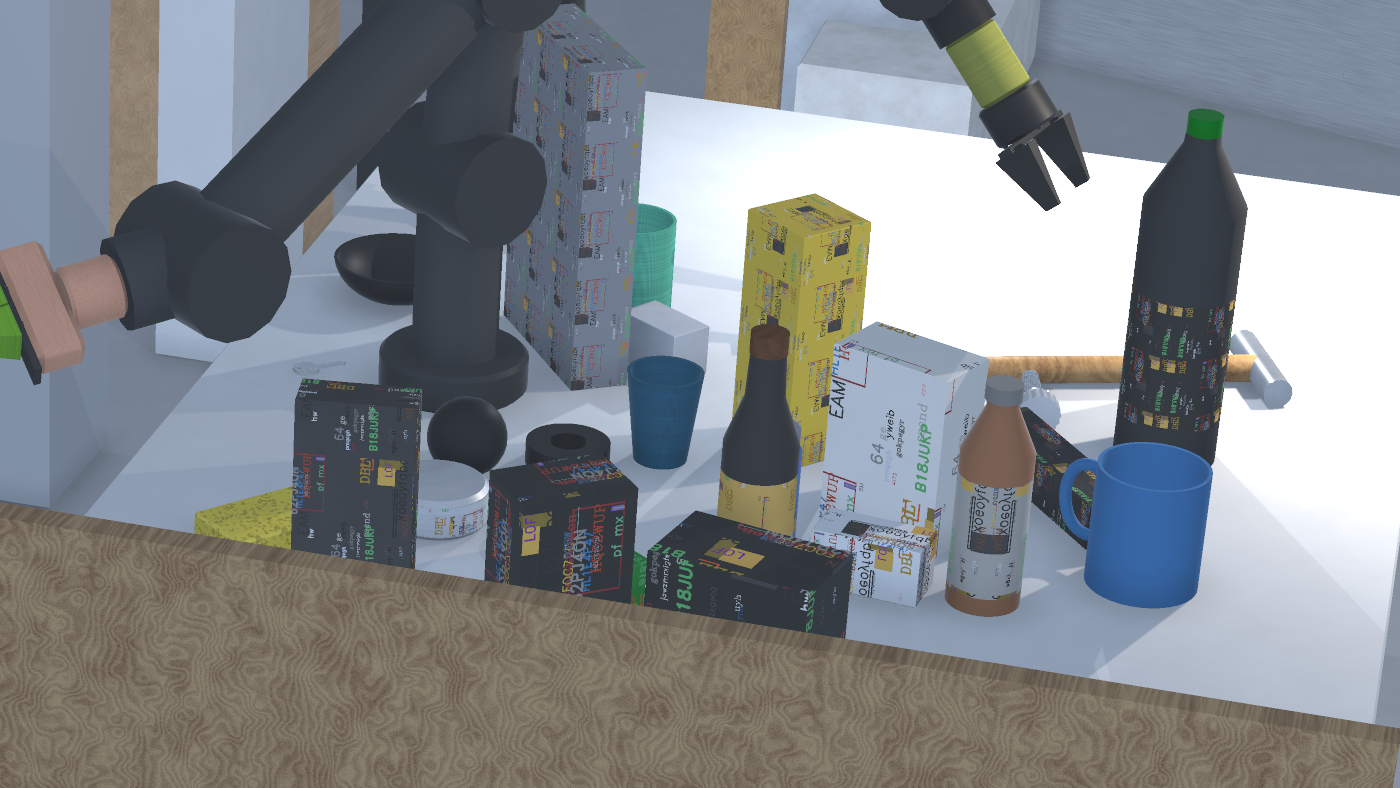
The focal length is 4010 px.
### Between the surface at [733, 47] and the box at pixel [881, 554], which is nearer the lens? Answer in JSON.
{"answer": "box at pixel [881, 554]"}

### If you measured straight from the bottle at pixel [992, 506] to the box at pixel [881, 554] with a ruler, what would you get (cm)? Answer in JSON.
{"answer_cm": 10}

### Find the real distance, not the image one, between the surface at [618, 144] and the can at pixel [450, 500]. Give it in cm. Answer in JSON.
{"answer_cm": 39}

